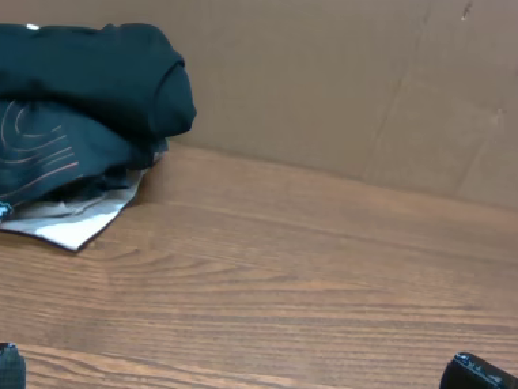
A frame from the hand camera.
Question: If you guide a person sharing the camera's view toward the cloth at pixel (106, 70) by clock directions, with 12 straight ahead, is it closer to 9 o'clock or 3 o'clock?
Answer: 9 o'clock

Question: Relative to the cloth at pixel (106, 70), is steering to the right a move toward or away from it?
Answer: away from

